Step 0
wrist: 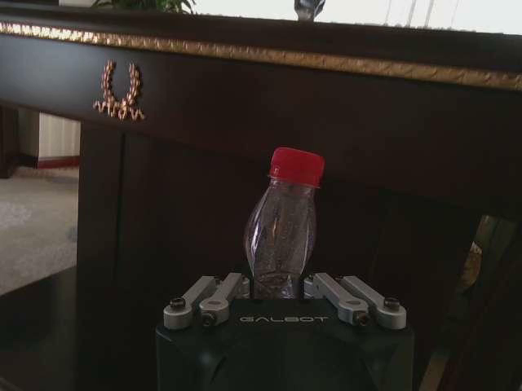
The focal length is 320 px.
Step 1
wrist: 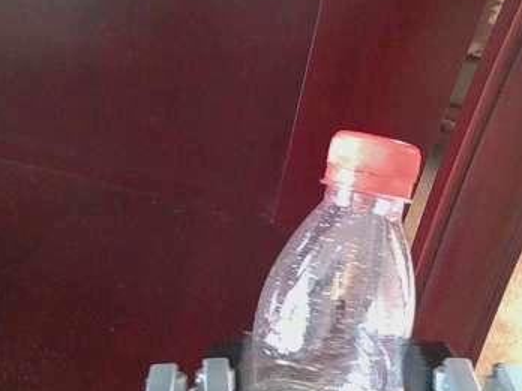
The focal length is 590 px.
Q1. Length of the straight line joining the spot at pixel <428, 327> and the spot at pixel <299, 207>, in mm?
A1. 331

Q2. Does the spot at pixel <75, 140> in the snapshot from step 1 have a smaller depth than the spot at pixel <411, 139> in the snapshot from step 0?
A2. No.

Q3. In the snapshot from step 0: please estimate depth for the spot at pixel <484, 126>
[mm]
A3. 257

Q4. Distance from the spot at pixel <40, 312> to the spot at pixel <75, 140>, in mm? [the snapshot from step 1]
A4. 223

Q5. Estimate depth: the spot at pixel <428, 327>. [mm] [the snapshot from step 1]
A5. 425

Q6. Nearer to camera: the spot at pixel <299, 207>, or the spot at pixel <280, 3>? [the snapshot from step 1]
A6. spot at pixel <280, 3>

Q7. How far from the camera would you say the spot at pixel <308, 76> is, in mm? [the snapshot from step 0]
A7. 302

